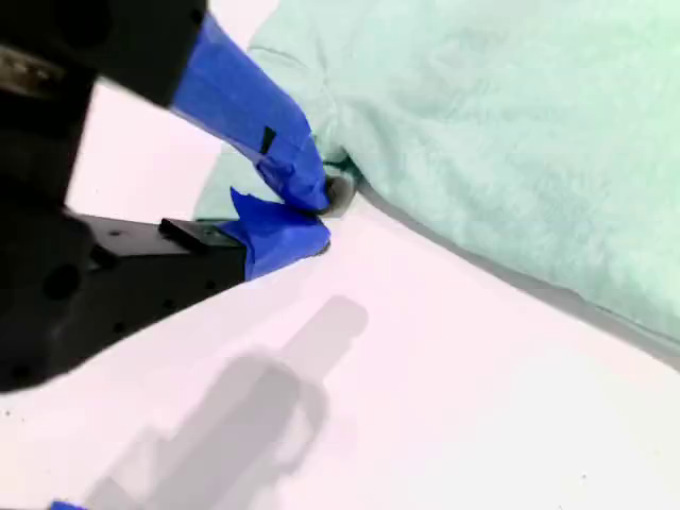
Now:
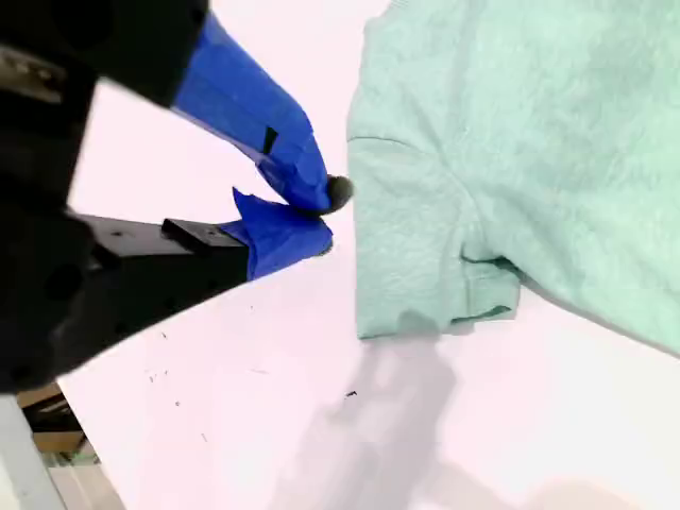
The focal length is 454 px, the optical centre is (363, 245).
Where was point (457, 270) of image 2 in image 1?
hidden
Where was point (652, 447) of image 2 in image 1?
[405, 338]
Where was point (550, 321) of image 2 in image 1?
[367, 245]
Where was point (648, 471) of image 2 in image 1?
[396, 354]
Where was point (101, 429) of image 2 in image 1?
out of view
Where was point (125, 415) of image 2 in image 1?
out of view
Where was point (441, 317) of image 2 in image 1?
hidden
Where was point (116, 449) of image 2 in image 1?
out of view
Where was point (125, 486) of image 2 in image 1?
out of view
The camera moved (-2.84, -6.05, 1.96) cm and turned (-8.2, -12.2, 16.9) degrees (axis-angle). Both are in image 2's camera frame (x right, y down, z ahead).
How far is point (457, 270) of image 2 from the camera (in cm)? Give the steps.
Match in image 1: hidden, so can't triangulate
Estimated depth: about 17.1 cm
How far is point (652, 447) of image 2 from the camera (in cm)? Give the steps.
Match in image 1: (405, 338)
Lens distortion: too large to triangulate
Estimated depth: about 13.3 cm
